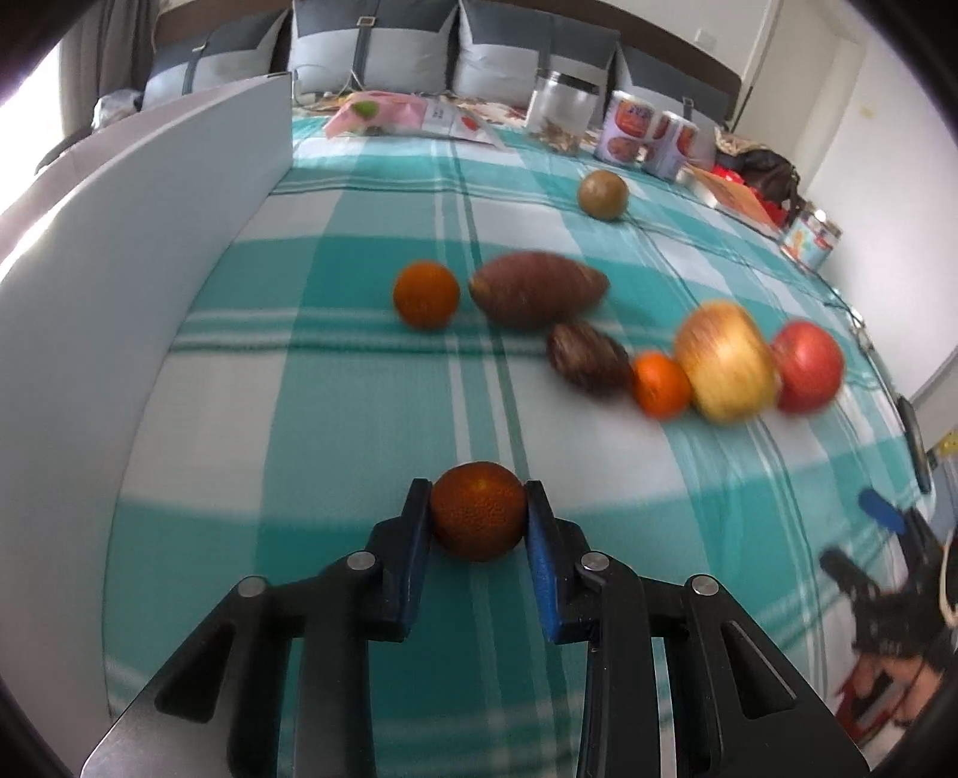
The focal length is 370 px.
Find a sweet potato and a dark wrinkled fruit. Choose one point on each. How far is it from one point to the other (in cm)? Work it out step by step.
Sweet potato: at (537, 289), depth ≈ 16.4 cm
Dark wrinkled fruit: at (587, 357), depth ≈ 15.3 cm
Offset across the image ≈ 3.8 cm
Depth offset = 16.4 − 15.3 = 1.1 cm
Distance = √(offset across the image² + depth offset²) = √(3.8² + 1.1²) = 4.0 cm
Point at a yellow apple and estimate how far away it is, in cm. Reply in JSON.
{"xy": [727, 360], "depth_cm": 14.5}
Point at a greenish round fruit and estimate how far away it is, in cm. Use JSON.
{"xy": [603, 195], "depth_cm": 27.5}
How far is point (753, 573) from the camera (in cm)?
12.6
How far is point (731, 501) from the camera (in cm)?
14.9
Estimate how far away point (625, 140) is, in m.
0.406
